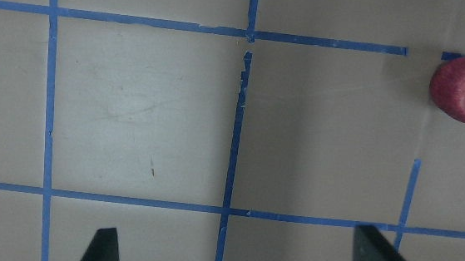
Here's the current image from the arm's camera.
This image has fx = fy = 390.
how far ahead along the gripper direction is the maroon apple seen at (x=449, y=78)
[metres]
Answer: That'd be 0.29 metres.
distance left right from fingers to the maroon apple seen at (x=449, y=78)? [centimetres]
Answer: Something like 27 centimetres to the right.
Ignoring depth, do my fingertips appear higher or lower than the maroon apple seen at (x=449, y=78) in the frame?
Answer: In the frame, the fingertips appear lower than the maroon apple seen at (x=449, y=78).
